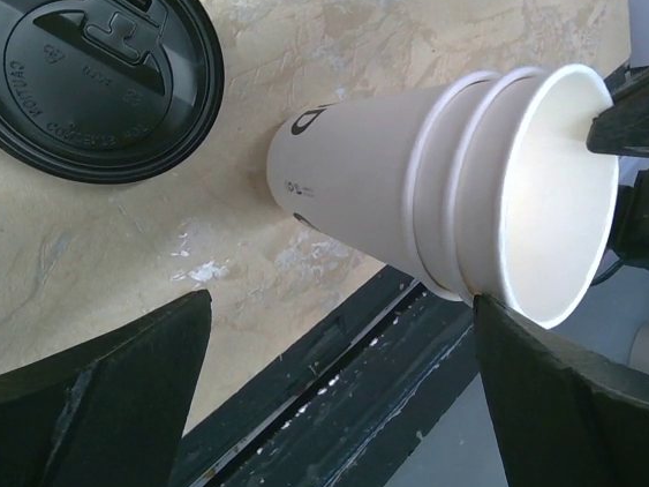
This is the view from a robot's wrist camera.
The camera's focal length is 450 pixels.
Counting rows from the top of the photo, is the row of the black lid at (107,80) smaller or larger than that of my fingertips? smaller
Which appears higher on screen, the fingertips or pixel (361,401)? the fingertips
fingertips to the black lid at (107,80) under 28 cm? yep
